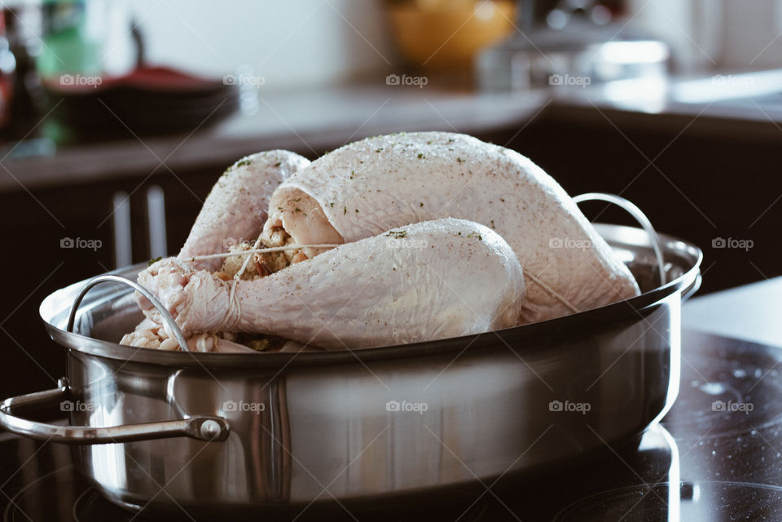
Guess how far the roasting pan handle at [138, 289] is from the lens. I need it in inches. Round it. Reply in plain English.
35 in or so.
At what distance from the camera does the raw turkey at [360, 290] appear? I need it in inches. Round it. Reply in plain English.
That's 38 in.
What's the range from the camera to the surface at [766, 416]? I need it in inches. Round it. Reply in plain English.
The surface at [766, 416] sits about 41 in away.
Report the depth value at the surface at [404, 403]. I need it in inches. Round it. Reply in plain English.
The surface at [404, 403] sits about 34 in away.
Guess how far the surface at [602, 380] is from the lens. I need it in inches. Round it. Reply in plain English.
Its depth is about 37 in.
